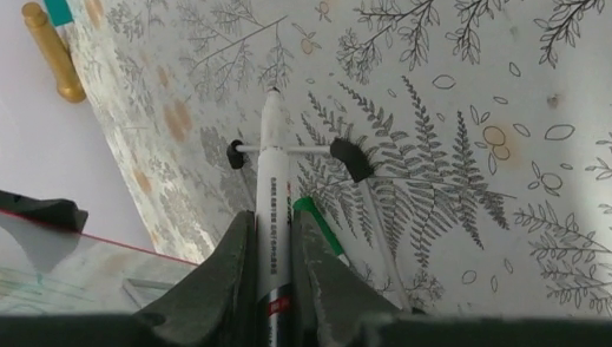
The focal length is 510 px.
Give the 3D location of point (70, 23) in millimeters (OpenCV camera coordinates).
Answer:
(-313, -199, 651)

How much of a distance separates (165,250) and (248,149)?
1.635 ft

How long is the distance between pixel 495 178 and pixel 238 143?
21.5 centimetres

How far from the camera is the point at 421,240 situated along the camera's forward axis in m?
0.248

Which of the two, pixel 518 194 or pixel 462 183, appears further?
pixel 462 183

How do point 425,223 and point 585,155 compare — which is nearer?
point 585,155

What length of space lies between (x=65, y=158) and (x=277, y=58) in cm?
71.1

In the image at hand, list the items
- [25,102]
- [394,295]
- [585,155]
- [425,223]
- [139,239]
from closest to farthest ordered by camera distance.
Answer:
[585,155] < [425,223] < [394,295] < [25,102] < [139,239]

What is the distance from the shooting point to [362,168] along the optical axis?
0.256m

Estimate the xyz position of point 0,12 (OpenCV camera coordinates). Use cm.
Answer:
(-48.6, -25.6, 77.2)

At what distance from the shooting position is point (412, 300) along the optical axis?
28.0 cm

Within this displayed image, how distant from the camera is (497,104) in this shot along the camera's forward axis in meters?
0.178

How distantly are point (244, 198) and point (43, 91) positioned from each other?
0.589 m

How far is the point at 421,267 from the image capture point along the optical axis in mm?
259

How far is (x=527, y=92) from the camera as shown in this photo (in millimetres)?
167

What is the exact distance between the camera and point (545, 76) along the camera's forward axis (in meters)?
0.159

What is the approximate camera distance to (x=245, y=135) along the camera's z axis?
35.7 cm

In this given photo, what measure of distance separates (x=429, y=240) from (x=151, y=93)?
34.6 centimetres

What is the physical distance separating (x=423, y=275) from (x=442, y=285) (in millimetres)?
12

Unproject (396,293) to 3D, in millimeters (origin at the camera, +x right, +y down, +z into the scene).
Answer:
(50, 66, 288)

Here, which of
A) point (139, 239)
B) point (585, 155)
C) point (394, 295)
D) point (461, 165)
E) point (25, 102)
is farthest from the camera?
point (139, 239)

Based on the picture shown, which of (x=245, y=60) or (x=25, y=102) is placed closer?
(x=245, y=60)

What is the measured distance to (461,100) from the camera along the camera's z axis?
190 mm
